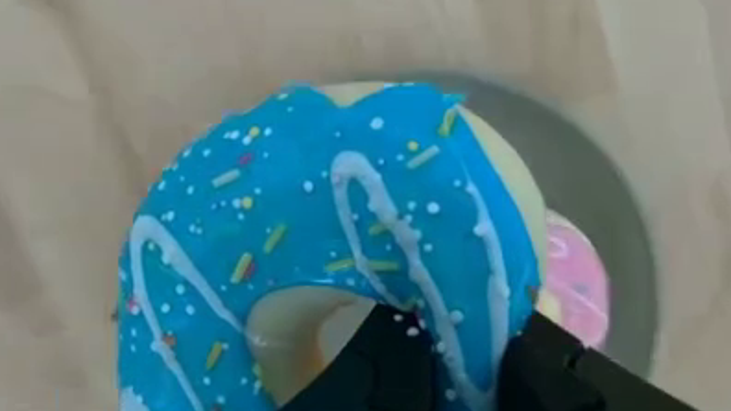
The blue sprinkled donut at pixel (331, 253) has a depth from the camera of 3.3 inches.
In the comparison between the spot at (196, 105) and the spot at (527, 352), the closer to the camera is the spot at (527, 352).
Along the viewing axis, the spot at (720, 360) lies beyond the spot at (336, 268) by 7.7 inches.
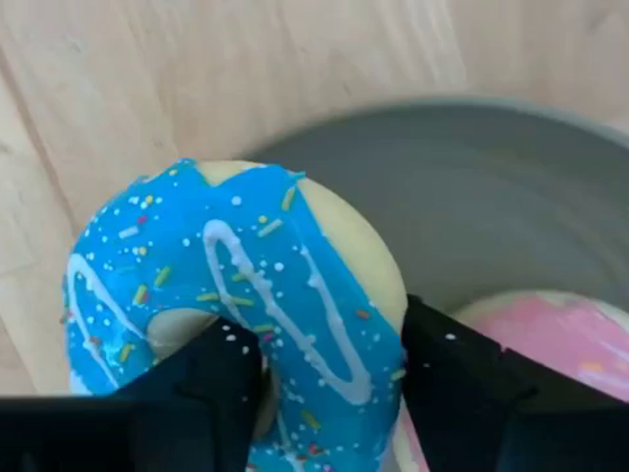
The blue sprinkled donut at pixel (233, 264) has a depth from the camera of 3.0 inches.
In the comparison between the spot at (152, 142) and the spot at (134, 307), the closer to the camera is the spot at (134, 307).
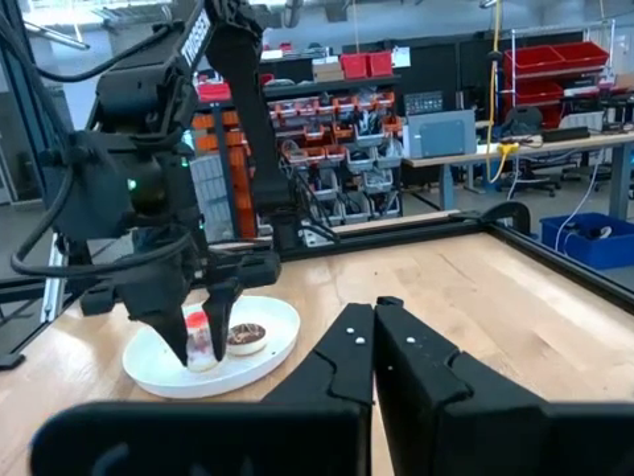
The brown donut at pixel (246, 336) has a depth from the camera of 18.6 inches.
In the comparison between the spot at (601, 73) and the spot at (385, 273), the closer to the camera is the spot at (385, 273).
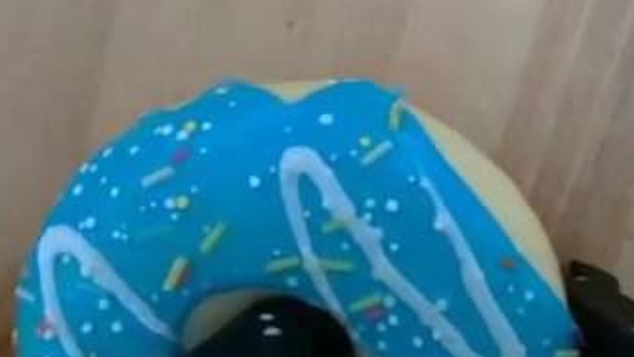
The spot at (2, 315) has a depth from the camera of 4.5 inches.
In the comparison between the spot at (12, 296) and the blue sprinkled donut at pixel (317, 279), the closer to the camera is the blue sprinkled donut at pixel (317, 279).
